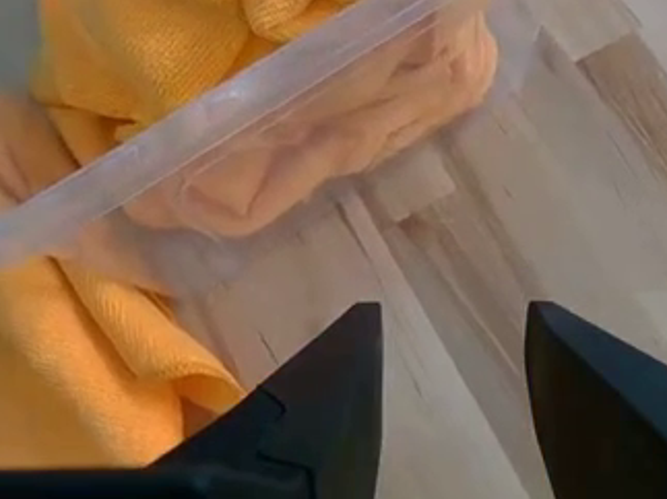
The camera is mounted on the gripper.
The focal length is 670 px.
The spot at (321,155) lies at roughly 295mm from the camera.
For the orange basket near (246,73) versus the spot at (205,401), closer to the camera is the orange basket near (246,73).
When the spot at (232,442) and the spot at (407,69) are compared by camera distance, the farther is the spot at (407,69).
